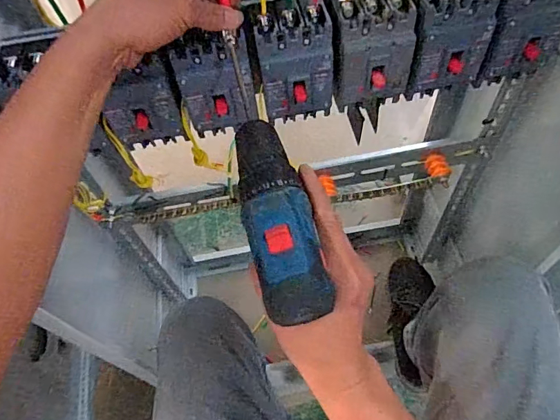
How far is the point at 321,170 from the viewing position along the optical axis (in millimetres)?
719

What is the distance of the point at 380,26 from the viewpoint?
41.5cm

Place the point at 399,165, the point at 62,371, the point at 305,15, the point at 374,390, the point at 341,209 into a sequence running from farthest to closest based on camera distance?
1. the point at 341,209
2. the point at 62,371
3. the point at 399,165
4. the point at 305,15
5. the point at 374,390

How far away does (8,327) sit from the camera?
0.899ft

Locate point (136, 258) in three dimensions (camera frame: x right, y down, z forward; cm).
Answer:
(-26.8, 8.6, 81.9)

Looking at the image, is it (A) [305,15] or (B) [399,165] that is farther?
(B) [399,165]

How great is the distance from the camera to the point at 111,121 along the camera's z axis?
444 millimetres

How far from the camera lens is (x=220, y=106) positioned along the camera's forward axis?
44.8 centimetres

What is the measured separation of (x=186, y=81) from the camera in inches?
16.70

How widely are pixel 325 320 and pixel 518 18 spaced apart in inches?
14.22

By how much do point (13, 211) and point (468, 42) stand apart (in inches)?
17.14

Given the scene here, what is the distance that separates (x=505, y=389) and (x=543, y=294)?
0.353ft

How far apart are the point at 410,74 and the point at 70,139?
34.7 cm

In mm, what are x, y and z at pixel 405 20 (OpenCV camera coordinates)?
(123, -188, 410)

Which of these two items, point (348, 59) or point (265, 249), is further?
point (348, 59)

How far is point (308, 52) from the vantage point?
41.9 centimetres

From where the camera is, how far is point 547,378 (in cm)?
41.7

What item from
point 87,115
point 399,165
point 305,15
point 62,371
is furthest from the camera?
point 62,371

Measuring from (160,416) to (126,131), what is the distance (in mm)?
373

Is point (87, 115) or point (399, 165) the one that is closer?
point (87, 115)

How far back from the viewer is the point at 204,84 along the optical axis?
0.431 meters

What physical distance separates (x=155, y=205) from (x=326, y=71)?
1.264 ft

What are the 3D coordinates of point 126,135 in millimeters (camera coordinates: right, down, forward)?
(-169, -84, 469)
